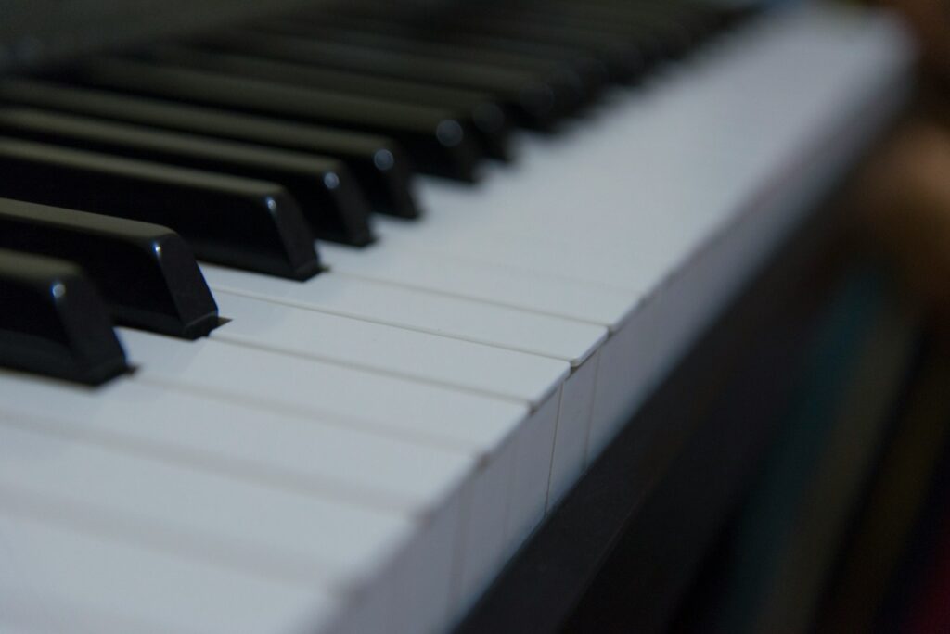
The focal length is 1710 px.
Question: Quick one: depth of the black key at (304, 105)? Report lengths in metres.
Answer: ~0.337 metres

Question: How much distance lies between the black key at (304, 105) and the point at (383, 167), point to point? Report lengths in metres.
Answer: ~0.041 metres

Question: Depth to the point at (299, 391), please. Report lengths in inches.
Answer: ~9.0 inches

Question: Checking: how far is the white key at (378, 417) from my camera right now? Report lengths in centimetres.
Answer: ~22.2 centimetres

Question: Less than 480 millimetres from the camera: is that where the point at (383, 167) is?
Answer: Yes

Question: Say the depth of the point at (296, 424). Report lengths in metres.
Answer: ~0.219 metres

